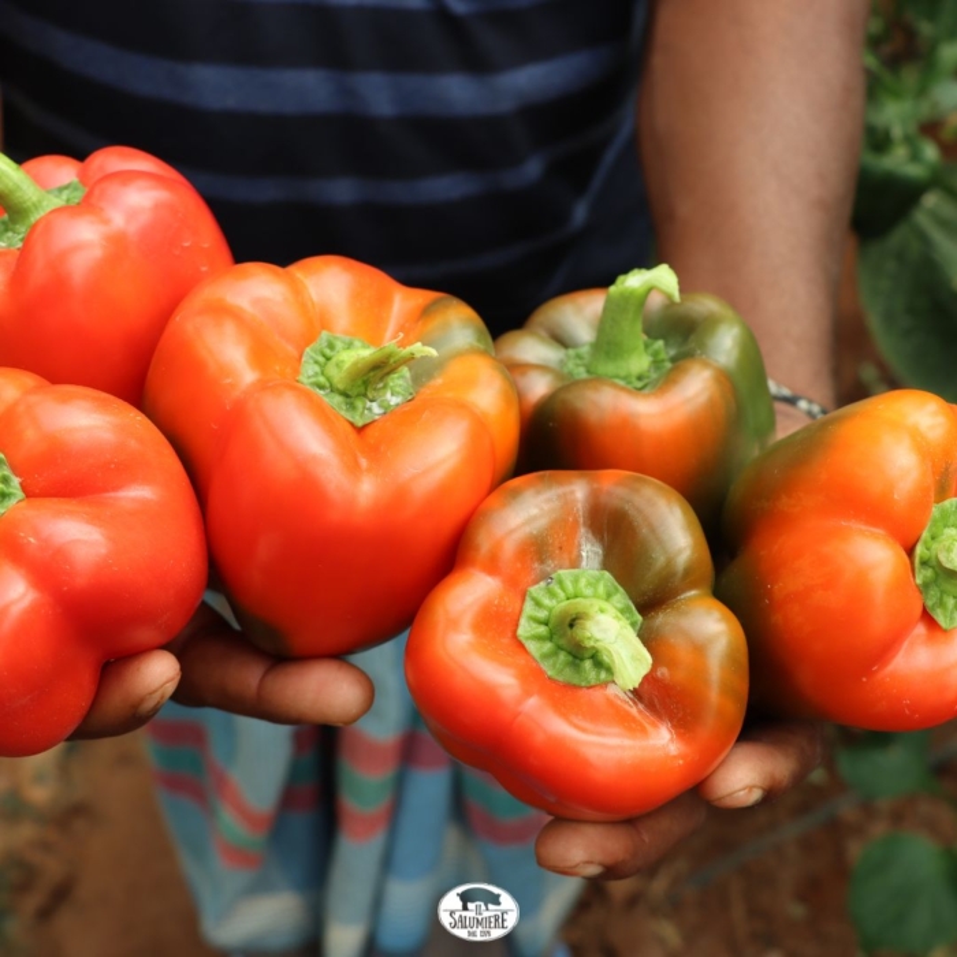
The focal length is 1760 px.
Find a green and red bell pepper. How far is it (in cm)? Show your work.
Pixel: (581, 645)
Opposite edges: (535, 473), (630, 815)
Apparent size = sqrt((630 - 535)^2 + (815 - 473)^2) = 355 px
Actual size ≈ 8.1 cm
Depth = focal length * actual size / apparent size = 1760 * 8.1 / 355 = 40.2 cm
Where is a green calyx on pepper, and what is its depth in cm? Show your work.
Pixel: (360, 375)
Opposite edges: (300, 369), (410, 379)
Apparent size = sqrt((410 - 300)^2 + (379 - 369)^2) = 110 px
Actual size ≈ 2.7 cm
Depth = focal length * actual size / apparent size = 1760 * 2.7 / 110 = 43.2 cm
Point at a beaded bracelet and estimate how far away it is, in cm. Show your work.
Pixel: (796, 399)
Opposite edges: (767, 384), (825, 414)
Apparent size = sqrt((825 - 767)^2 + (414 - 384)^2) = 65 px
Actual size ≈ 1.9 cm
Depth = focal length * actual size / apparent size = 1760 * 1.9 / 65 = 51.4 cm
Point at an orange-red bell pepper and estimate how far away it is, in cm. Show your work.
Pixel: (332, 442)
Opposite edges: (308, 259), (360, 644)
Apparent size = sqrt((360 - 308)^2 + (644 - 259)^2) = 388 px
Actual size ≈ 9.3 cm
Depth = focal length * actual size / apparent size = 1760 * 9.3 / 388 = 42.2 cm
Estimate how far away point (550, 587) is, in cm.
40.9
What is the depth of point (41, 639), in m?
0.388
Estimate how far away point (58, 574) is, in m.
0.390
